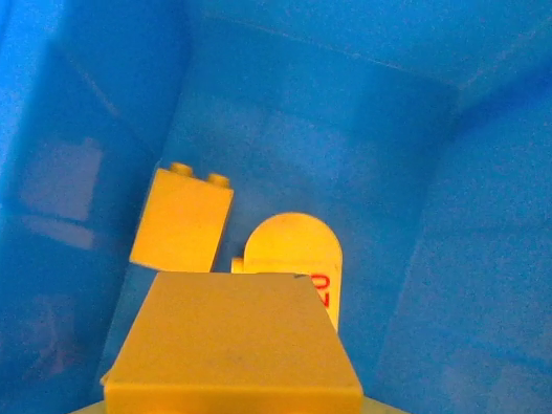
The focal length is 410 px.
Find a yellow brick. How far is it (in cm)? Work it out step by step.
Pixel: (186, 210)
Opposite edges: (144, 209), (222, 232)
Span in the image = √((222 - 144)² + (232 - 209)²) = 81 px
Actual span ≈ 3.2 cm
Distance from the camera = focal length · actual span / span in the image = 410 · 3.2 / 81 = 16.2 cm
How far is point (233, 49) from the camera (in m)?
0.192
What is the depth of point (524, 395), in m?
0.104
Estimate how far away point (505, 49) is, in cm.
15.2
